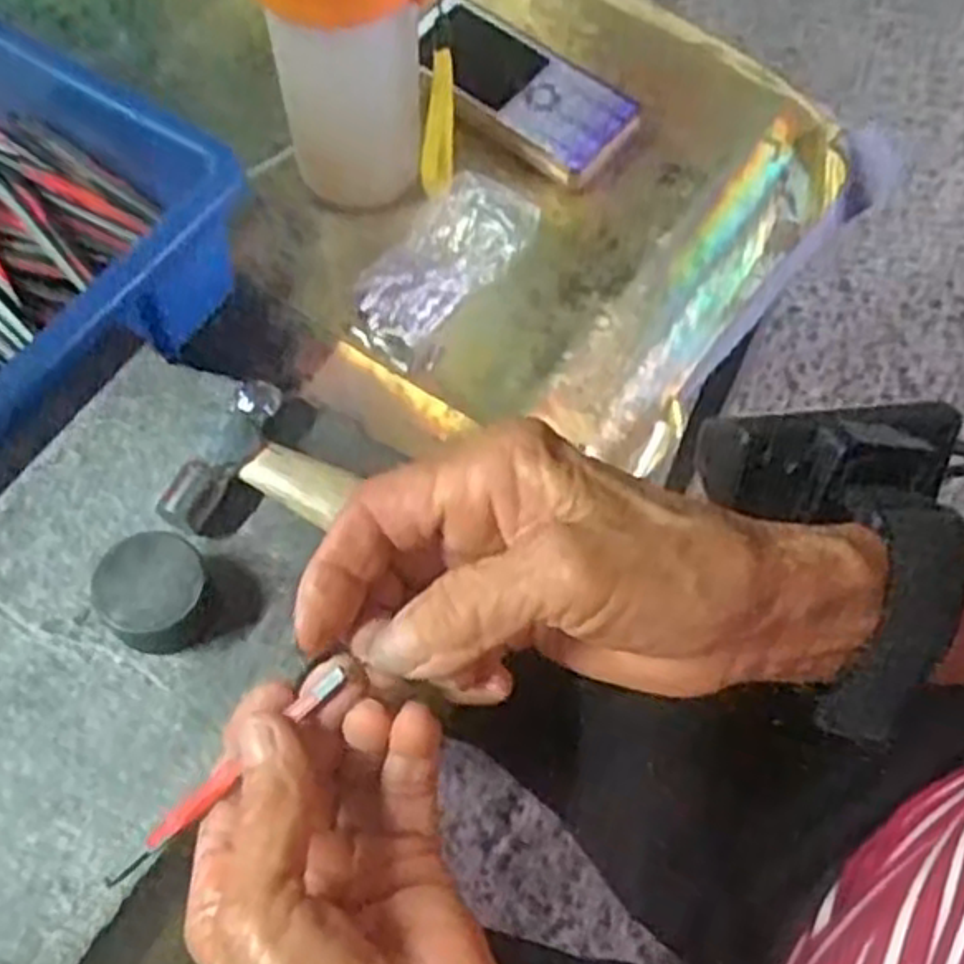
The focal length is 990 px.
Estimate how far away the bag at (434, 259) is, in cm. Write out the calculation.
Endpoints: (508, 186), (371, 349)
True size ≈ 9.8 cm
Size in pixels = √((508 - 371)² + (349 - 186)²) = 213 px
Distance from the camera = focal length · true size / size in pixels = 990 · 9.8 / 213 = 45.5 cm
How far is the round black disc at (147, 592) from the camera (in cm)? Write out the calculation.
Endpoints: (149, 530), (150, 654)
True size ≈ 4.2 cm
Size in pixels = √((150 - 149)² + (654 - 530)²) = 124 px
Distance from the camera = focal length · true size / size in pixels = 990 · 4.2 / 124 = 33.5 cm
